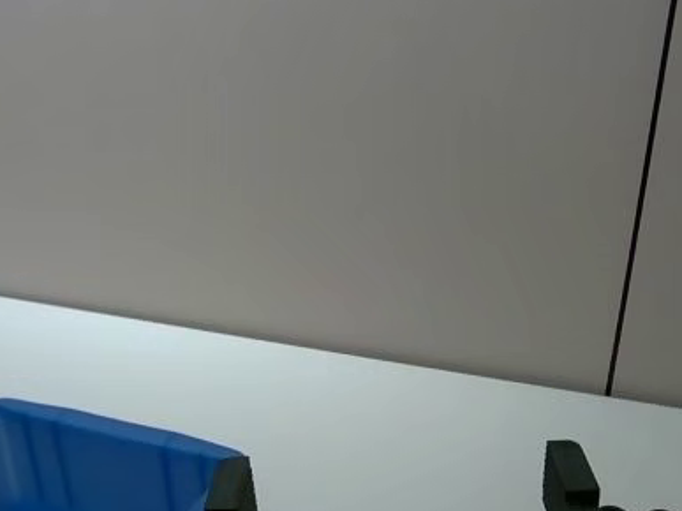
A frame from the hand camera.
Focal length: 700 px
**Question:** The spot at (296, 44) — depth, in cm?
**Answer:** 56.3 cm

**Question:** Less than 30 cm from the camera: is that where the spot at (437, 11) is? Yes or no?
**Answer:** no

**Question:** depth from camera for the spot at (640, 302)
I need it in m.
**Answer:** 0.526 m

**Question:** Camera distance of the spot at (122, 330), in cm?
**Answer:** 67.1 cm

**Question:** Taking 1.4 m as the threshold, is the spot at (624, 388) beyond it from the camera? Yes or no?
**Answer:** no

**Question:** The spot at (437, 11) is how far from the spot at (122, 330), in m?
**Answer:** 0.406 m

